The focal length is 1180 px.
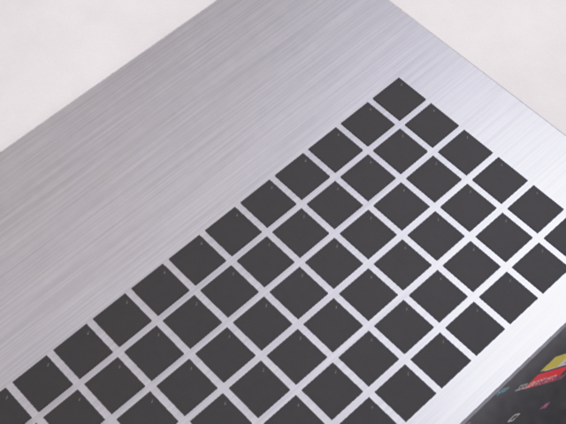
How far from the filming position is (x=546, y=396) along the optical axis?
0.365 m

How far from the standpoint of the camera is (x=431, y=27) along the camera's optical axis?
539 mm

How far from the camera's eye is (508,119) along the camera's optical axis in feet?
1.631

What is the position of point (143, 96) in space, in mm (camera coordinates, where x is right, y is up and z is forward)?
(-60, 50, 506)

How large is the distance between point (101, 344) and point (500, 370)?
0.150 metres

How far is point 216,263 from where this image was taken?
46.2 cm

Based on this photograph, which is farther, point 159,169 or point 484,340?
point 159,169

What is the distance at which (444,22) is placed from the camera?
541 mm

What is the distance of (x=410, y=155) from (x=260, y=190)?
64 mm

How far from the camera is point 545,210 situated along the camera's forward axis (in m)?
0.472

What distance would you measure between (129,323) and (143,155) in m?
0.078

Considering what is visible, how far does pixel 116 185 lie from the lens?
483 millimetres

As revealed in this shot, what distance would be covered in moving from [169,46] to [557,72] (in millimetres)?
173

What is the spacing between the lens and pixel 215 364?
0.440m

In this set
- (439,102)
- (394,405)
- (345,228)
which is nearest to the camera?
(394,405)

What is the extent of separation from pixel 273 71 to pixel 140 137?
0.066 meters

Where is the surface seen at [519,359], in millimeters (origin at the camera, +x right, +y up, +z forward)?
(88, -55, 440)

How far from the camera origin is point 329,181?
1.582 feet

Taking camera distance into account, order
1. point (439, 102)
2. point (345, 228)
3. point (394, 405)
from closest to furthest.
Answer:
point (394, 405), point (345, 228), point (439, 102)

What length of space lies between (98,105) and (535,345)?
208 millimetres

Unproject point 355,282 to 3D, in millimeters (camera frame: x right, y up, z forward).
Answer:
(28, -27, 457)

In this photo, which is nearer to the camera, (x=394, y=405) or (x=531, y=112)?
(x=394, y=405)
